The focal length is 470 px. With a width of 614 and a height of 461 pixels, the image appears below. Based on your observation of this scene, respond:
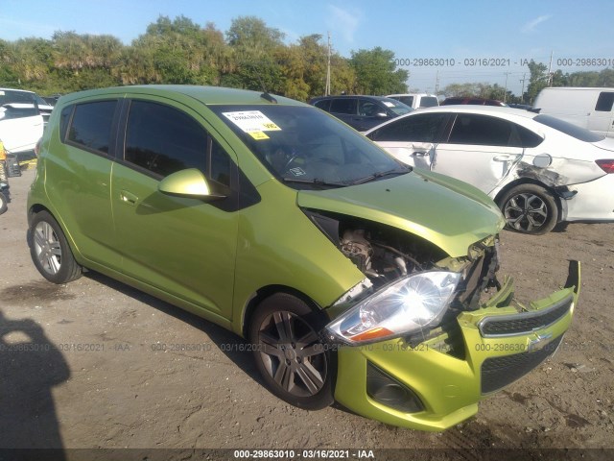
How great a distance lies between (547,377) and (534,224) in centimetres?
335

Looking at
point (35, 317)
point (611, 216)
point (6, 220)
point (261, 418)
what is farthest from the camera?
point (6, 220)

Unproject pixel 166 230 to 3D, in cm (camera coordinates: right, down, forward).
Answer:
(-93, 0, 310)

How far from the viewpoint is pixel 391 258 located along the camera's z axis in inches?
102

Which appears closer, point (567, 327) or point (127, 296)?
point (567, 327)

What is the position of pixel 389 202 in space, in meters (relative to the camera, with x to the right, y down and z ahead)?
(0.47, -0.16, 2.65)

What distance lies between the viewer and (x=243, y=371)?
3111 mm

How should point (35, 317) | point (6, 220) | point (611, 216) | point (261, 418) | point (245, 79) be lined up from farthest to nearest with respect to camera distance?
point (245, 79) > point (6, 220) > point (611, 216) > point (35, 317) > point (261, 418)

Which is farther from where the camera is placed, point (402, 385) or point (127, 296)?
point (127, 296)

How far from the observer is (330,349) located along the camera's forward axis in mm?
2385

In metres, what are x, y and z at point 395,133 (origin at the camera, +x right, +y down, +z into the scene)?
(1.32, -1.45, 6.96)

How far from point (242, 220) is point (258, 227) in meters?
0.13

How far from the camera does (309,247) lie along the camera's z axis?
2455 millimetres

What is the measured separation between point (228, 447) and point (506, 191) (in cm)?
497

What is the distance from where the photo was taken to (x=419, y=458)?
238 cm

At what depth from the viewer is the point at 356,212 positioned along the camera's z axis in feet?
8.16

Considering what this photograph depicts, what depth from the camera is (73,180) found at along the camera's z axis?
12.5ft

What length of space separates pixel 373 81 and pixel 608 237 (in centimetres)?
3583

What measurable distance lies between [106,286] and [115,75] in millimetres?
34611

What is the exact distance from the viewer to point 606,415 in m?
2.72

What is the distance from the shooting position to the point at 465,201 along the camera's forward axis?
301cm

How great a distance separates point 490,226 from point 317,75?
36.3m
